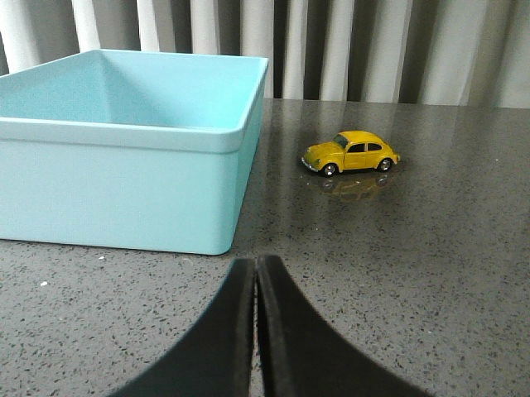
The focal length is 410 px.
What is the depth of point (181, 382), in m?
0.062
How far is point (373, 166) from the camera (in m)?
0.463
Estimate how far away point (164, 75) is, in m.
0.559
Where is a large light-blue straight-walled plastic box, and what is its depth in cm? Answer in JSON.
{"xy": [127, 146], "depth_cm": 26.4}
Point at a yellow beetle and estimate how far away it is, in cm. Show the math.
Pixel: (354, 149)
Edges: (302, 156), (392, 149)
Size in pixels = √((392 - 302)² + (156 - 149)²) = 90 px
Real size ≈ 10.2 cm
Depth = focal length × real size / size in pixels = 410 × 10.2 / 90 = 46.5 cm
